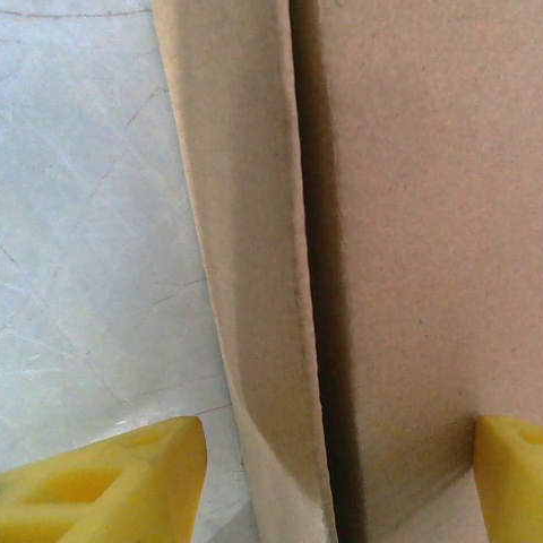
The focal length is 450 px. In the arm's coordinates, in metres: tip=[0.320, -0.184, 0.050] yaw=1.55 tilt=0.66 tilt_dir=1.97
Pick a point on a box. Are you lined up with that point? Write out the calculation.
Box: at (473, 243)
Going straight down, the gripper lands at: (336, 441)
Offset right in the picture: about 0.024 m
Offset up in the picture: about 0.042 m
Picture right, in the arm's axes = (cos(yaw), sin(yaw)) = (cos(1.55), sin(1.55)) = (0.021, 1.000)
Picture up, in the arm's axes = (-sin(yaw), cos(yaw)) = (-1.000, 0.021)
Move = offset right * picture right + offset up * picture up = 0.024 * (0.021, 1.000) + 0.042 * (-1.000, 0.021) = (-0.041, 0.025) m
Target = tip + move = (0.320, -0.184) + (-0.041, 0.025) = (0.279, -0.159) m
Distance to move = sqrt((-0.041)^2 + 0.025^2) = 0.048 m
Lined up (within 0.02 m)? 0.048 >= 0.02, so no
